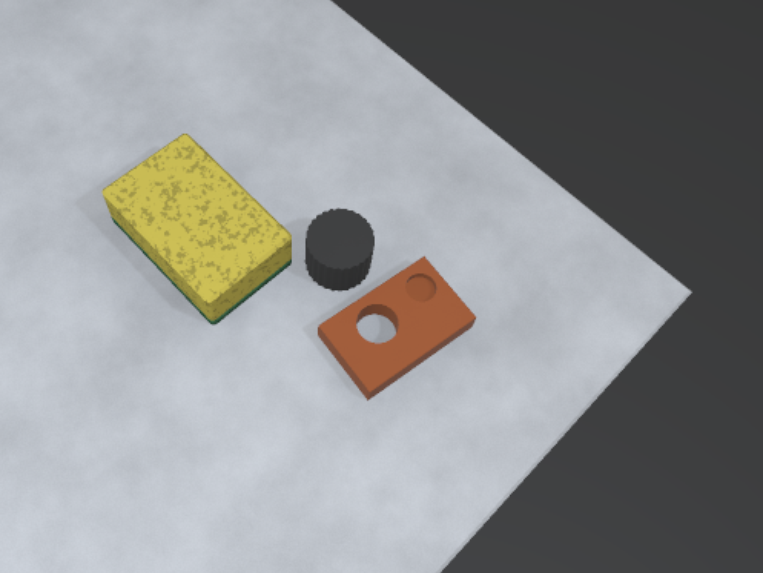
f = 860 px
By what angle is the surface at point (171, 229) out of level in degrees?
0 deg
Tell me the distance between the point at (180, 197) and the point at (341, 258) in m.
0.10 meters
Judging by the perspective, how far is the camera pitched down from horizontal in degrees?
64 deg
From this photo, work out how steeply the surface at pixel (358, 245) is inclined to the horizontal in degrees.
0 deg
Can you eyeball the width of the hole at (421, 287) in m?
0.02 meters
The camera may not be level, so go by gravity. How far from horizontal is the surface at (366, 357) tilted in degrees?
0 deg
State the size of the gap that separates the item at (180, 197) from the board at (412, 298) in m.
0.05 meters
